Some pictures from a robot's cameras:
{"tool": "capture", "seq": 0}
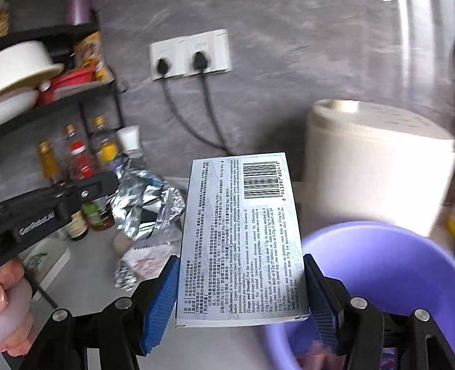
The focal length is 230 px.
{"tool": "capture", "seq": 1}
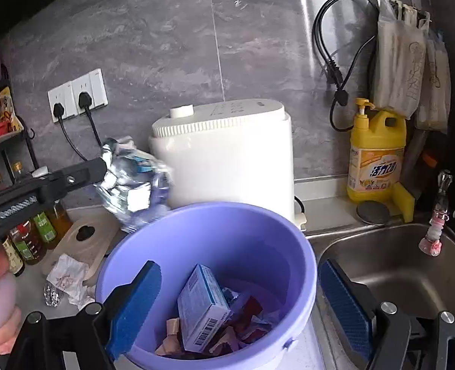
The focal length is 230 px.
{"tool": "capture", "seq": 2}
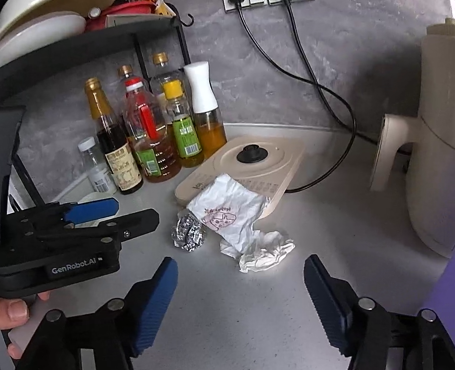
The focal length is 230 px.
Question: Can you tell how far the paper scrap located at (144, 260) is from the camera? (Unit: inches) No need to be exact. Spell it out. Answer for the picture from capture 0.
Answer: fourteen inches

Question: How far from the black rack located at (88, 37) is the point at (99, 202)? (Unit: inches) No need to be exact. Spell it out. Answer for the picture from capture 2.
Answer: eleven inches

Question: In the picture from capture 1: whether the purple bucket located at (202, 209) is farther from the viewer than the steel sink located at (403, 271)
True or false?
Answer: false

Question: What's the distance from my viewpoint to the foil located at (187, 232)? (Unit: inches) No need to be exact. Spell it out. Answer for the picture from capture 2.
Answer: eleven inches

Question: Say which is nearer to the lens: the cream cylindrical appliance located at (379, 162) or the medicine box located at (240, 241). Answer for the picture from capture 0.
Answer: the medicine box

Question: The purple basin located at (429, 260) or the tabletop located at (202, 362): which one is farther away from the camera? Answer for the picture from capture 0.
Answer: the tabletop

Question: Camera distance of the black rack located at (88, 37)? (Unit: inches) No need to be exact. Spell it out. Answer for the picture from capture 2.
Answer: ten inches

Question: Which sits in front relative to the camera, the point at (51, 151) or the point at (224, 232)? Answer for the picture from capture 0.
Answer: the point at (224, 232)

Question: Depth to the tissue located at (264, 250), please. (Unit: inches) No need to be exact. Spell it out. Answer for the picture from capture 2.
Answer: ten inches

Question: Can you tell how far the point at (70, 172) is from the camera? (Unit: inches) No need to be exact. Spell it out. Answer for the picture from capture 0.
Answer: eighteen inches

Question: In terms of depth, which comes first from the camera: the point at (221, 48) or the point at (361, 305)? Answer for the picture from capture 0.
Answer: the point at (361, 305)

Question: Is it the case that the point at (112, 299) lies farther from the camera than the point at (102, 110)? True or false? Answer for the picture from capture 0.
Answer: false

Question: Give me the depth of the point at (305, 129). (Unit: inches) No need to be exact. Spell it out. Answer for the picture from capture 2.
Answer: seventeen inches

